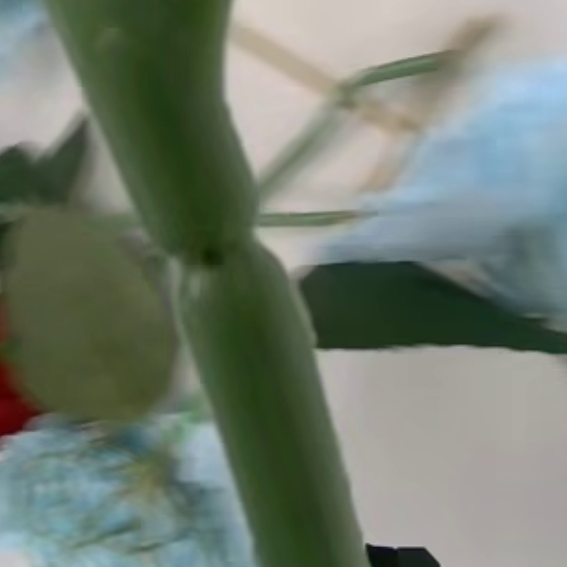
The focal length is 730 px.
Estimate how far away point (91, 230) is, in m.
0.330
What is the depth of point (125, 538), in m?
0.296
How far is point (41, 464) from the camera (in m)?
0.313
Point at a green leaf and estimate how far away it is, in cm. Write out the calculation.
Location: (80, 323)
Opposite edges: (88, 215), (88, 417)
Span in pixels = 417 − 215 = 202 px
Real span ≈ 9.0 cm
Distance = focal length × real span ÷ span in pixels = 730 × 9.0 ÷ 202 = 32.5 cm
